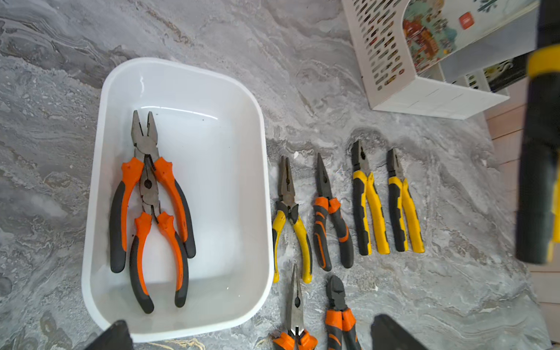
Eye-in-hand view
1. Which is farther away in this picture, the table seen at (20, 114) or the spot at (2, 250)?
The table seen at (20, 114).
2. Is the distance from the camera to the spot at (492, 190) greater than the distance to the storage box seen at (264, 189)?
Yes.
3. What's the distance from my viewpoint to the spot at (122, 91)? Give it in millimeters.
235 mm.
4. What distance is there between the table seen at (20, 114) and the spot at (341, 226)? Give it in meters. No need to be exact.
0.40 m.
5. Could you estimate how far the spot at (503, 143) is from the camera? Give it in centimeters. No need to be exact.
70 cm.
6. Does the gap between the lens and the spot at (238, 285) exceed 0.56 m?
No.
